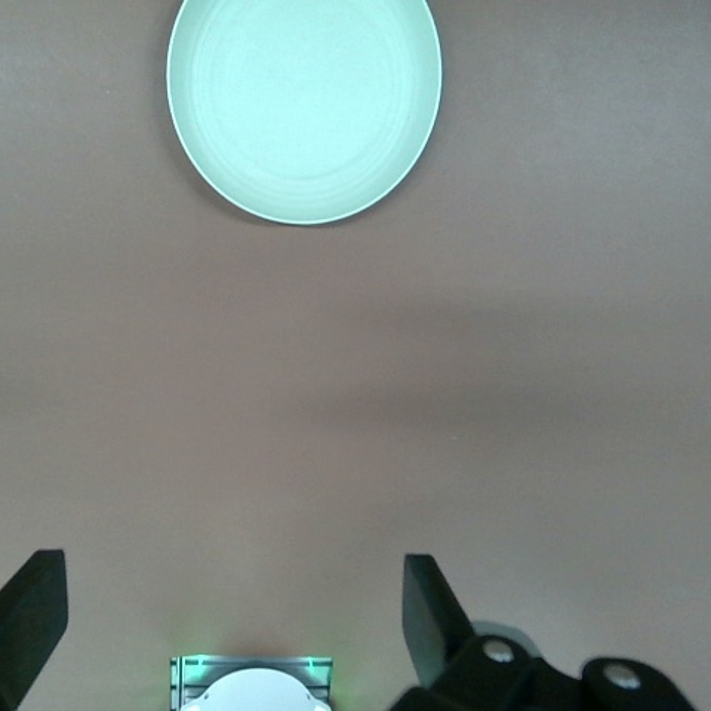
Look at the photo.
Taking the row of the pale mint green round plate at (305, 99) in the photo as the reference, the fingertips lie below it.
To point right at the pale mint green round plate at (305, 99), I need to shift 4 cm to the right and 24 cm up.
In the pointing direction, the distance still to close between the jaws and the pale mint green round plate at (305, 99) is 36 cm.
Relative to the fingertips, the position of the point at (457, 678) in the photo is lower.
